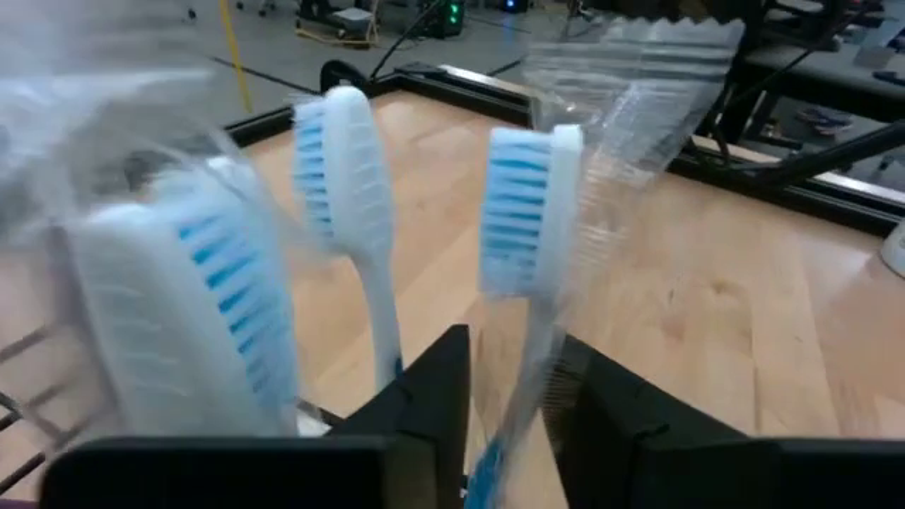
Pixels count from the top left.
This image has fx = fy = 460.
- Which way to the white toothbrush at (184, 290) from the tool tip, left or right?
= left
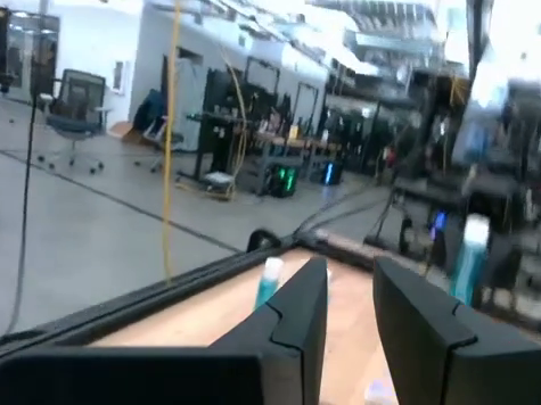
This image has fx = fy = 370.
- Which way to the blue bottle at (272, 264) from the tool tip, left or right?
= left
